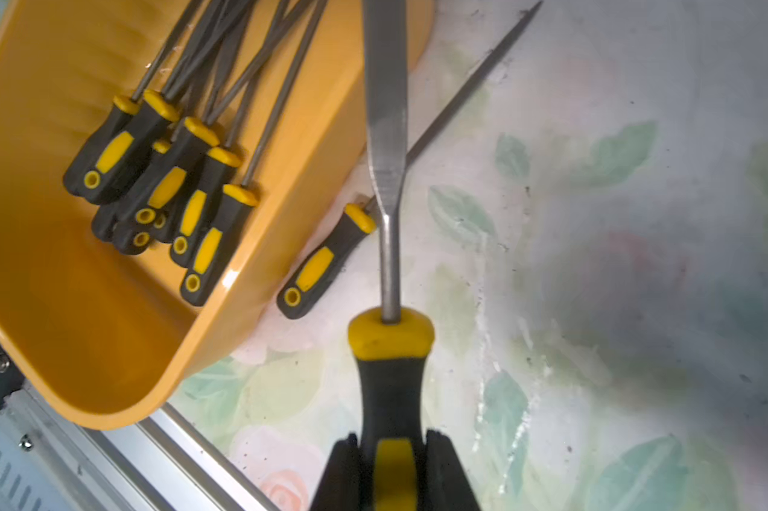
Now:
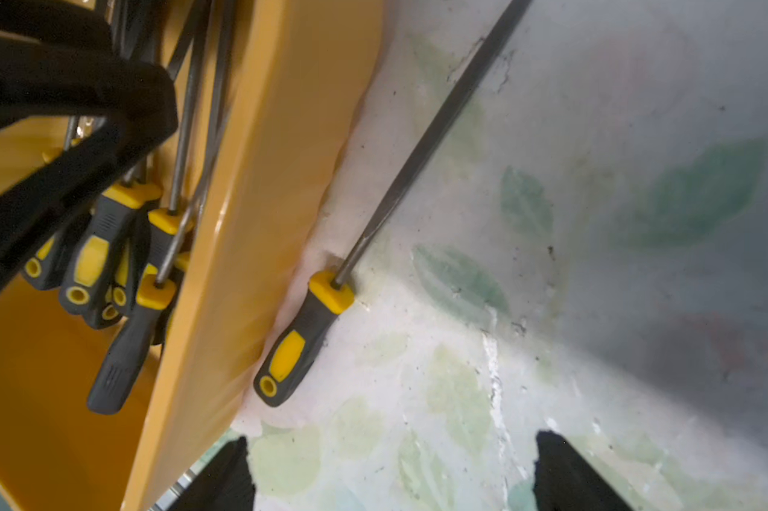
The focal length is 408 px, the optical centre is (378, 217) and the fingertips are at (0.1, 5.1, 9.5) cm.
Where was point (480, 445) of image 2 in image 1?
[464, 347]
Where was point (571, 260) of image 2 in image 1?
[541, 196]
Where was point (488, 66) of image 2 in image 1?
[494, 66]
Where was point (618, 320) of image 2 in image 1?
[571, 238]
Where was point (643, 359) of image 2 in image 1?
[587, 266]
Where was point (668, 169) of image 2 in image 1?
[602, 136]
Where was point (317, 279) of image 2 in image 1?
[351, 205]
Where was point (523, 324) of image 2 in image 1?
[506, 244]
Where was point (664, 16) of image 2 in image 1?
[600, 47]
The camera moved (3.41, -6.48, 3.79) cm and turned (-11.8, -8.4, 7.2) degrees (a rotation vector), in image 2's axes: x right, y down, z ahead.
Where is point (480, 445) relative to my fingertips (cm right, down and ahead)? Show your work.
In image 1: (464, 347)
Lens distortion: small
Corrected for the turn = (464, 347) rotated by (11.8, 8.4, -7.2) degrees = (535, 247)
Disparity in y = 247 - 445 = -198 px
Pixels from centre = 247 - 217 = 30 px
Depth = (focal length * move down - pixels from centre * move ahead) / disparity = (408 * (-6.48) - 30 * 3.79) / (-198) = (-2643.84 - 113.7) / (-198) = -2757.54 / (-198) = 13.9 cm
Right of the camera ≈ 3.5 cm
Down from the camera ≈ 7.2 cm
From the fingertips = (right, down, depth) - fingertips = (3.5, 7.2, 13.9) - (0.1, 5.1, 9.5) = (3.4, 2.1, 4.4) cm
Is that point where the fingertips would close? no
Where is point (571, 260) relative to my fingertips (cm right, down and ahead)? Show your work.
In image 1: (541, 196)
Lens distortion: small
Corrected for the turn = (541, 196) rotated by (11.8, 8.4, -7.2) degrees = (613, 78)
Disparity in y = 78 - 260 = -182 px
Pixels from centre = 78 - 217 = -139 px
Depth = (focal length * move down - pixels from centre * move ahead) / disparity = (408 * (-6.48) - (-139) * 3.79) / (-182) = (-2643.84 - (-526.81)) / (-182) = -2117.03 / (-182) = 11.6 cm
Right of the camera = (x - centre x) * depth / focal length = (571 - 378) * 11.6 / 408 = 5.5 cm
Down from the camera = (y - centre y) * depth / focal length = (260 - 217) * 11.6 / 408 = 1.2 cm
From the fingertips = (right, down, depth) - fingertips = (5.5, 1.2, 11.6) - (0.1, 5.1, 9.5) = (5.4, -3.9, 2.1) cm
Is that point where the fingertips would close? no
